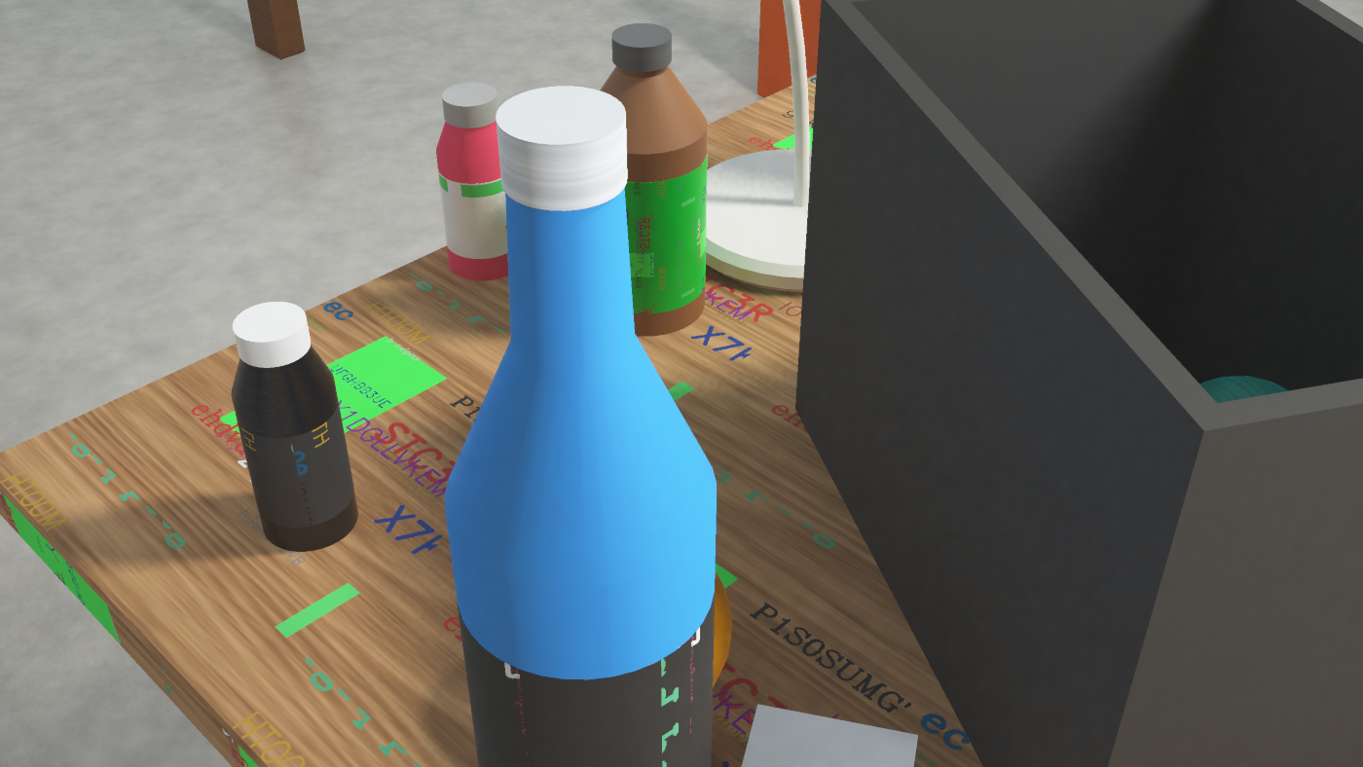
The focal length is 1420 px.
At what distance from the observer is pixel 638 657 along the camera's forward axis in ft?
1.277

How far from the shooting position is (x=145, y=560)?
0.640 meters

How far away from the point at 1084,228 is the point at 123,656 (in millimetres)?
1263

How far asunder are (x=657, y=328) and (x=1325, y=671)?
16.28 inches

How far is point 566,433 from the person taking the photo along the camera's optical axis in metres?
0.358

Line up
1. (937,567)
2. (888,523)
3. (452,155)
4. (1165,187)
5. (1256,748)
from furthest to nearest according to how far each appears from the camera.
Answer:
1. (452,155)
2. (1165,187)
3. (888,523)
4. (937,567)
5. (1256,748)

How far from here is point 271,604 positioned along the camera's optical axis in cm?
61.8

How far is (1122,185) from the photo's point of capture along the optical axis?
685 mm

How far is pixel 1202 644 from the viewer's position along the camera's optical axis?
42.1 centimetres

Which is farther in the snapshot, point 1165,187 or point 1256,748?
point 1165,187

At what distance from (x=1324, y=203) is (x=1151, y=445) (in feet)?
0.866

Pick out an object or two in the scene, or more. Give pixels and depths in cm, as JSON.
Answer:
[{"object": "bottle", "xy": [661, 181], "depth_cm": 72.4}]

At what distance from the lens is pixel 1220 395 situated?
1.859ft

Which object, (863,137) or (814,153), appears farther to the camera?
(814,153)

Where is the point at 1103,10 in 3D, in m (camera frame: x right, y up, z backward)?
(0.185, 0.164, -0.625)

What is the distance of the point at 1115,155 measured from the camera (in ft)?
2.209

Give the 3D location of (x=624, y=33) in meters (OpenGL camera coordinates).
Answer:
(-0.029, 0.175, -0.712)

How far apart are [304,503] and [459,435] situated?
0.104 m
